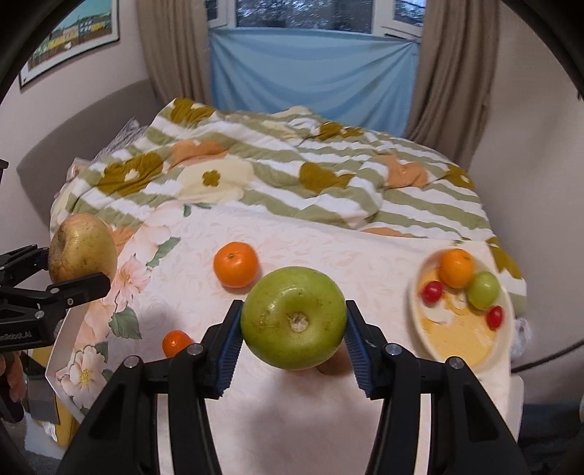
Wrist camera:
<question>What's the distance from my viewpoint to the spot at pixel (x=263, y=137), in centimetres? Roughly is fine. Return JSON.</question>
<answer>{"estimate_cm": 84}</answer>
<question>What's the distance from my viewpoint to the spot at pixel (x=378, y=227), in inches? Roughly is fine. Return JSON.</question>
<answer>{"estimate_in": 23}</answer>
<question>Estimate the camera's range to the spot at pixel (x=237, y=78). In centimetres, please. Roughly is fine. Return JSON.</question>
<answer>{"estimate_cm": 115}</answer>
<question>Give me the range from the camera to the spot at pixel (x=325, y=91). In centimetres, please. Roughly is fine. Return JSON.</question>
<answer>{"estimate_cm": 114}</answer>
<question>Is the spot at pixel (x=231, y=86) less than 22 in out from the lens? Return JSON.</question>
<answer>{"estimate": false}</answer>
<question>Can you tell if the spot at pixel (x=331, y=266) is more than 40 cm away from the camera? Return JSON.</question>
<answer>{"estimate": false}</answer>
